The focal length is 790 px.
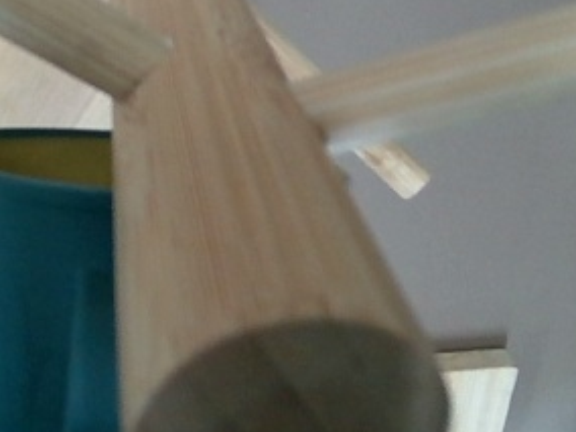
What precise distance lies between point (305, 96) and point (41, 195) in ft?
0.13

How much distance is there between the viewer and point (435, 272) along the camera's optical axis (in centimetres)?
44.4

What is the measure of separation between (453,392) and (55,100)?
279 mm

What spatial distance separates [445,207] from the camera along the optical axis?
422mm

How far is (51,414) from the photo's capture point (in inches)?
4.32

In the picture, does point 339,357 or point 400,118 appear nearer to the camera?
point 339,357

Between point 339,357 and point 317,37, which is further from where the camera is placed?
point 317,37

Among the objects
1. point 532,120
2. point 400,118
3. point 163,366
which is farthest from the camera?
point 532,120

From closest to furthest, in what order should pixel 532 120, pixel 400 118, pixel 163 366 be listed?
pixel 163 366, pixel 400 118, pixel 532 120

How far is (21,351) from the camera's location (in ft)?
0.36

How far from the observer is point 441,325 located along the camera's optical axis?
46.5cm

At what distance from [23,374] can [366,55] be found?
0.925 feet

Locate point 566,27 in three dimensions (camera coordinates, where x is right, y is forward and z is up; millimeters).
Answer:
(28, 82, 19)

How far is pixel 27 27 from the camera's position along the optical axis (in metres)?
0.08

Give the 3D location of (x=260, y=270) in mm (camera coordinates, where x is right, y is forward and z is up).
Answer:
(-2, 57, -4)

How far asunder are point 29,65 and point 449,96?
0.898 feet

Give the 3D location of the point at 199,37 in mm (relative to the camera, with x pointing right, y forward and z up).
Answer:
(-11, 97, 22)

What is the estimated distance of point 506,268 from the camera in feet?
1.49

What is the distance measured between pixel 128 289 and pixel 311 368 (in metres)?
0.02

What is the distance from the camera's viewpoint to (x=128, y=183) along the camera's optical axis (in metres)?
0.08

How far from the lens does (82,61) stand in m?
0.09
